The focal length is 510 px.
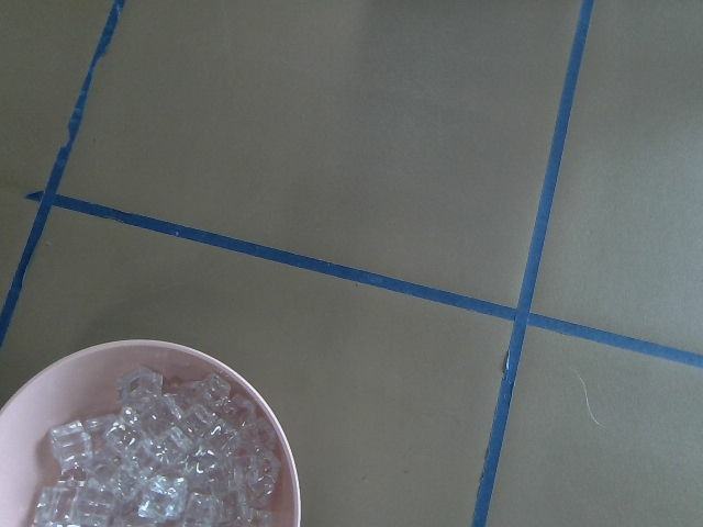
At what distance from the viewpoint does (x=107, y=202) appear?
0.422 metres

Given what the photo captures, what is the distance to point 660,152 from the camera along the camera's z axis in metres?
0.428

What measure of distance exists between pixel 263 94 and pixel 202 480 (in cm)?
30.7

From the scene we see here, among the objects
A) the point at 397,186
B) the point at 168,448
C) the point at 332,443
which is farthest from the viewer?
the point at 397,186

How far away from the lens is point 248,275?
16.27 inches

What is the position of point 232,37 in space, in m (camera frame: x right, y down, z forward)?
(-0.105, -0.196, 0.443)

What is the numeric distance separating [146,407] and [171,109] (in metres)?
0.246

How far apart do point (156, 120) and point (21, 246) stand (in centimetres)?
15.2

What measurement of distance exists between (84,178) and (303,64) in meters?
0.209

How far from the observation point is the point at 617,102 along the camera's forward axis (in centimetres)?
43.4

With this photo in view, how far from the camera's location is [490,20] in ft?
1.461

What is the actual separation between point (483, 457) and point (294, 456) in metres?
0.146

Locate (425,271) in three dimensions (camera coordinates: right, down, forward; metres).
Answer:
(0.059, 0.008, 0.413)

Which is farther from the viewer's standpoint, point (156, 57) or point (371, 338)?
point (156, 57)

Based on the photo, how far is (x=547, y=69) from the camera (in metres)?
0.438

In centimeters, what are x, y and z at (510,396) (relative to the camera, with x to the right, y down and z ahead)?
(12.3, 10.6, 39.9)

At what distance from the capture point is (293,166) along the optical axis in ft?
1.399

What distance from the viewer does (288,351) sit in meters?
0.404

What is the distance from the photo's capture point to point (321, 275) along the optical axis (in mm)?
413

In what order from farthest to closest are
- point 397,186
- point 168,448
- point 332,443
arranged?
point 397,186 → point 332,443 → point 168,448

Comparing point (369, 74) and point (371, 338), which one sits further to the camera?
point (369, 74)

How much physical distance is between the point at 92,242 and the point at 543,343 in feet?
1.229
